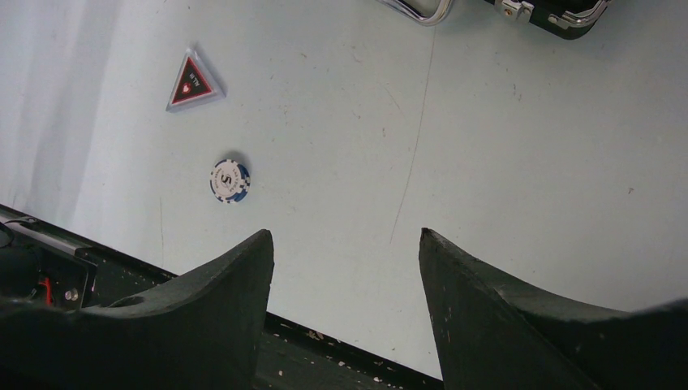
Input: Farther one, pixel 212,134 or pixel 652,283?
Output: Pixel 212,134.
Input: what is distance of pixel 368,166 to the camera
Roughly is fine. Say it as you would aloud.
Output: Thirty centimetres.
Input: Okay, pixel 566,25 versus pixel 341,238: which one's closer to the camera?
Output: Pixel 566,25.
Input: What depth does the camera see pixel 569,279 at? Roughly is fine. Say it as you would aloud.
Output: Twenty-five centimetres.
Input: What distance separates pixel 368,166 from pixel 449,195? Roughly is fine. Say it as you would aloud.
Output: Seven centimetres.
